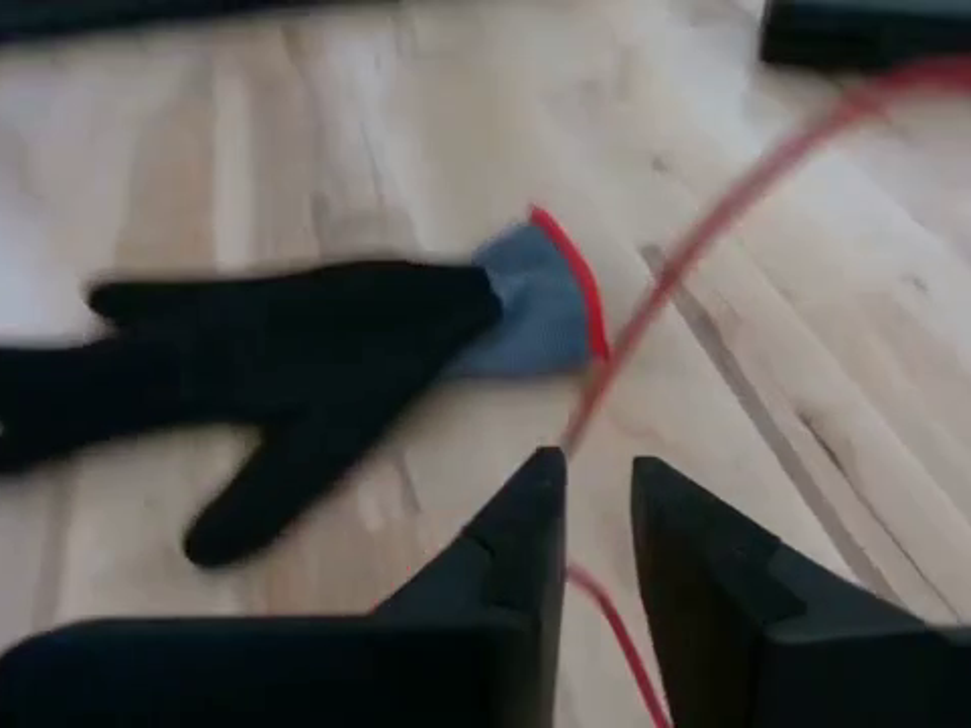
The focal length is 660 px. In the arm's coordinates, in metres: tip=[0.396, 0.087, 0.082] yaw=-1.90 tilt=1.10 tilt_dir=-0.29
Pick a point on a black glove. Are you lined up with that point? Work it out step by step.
Black glove: at (215, 395)
Going straight down, the gripper lands at: (600, 658)
Offset right in the picture ≈ -0.126 m
Offset up in the picture ≈ 0.083 m
Picture right, in the arm's axes = (cos(yaw), sin(yaw)) = (cos(-1.90), sin(-1.90)) = (-0.323, -0.946)
Picture up, in the arm's axes = (-sin(yaw), cos(yaw)) = (0.946, -0.323)
Move = offset right × picture right + offset up × picture up = -0.126 × (-0.323, -0.946) + 0.083 × (0.946, -0.323) = (0.119, 0.092) m
Goal = tip + move = (0.396, 0.087) + (0.119, 0.092) = (0.515, 0.179) m
Distance to move = √(0.119² + 0.092²) = 0.150 m
Lined up (within 0.02 m)? 0.150 ≥ 0.02, so no
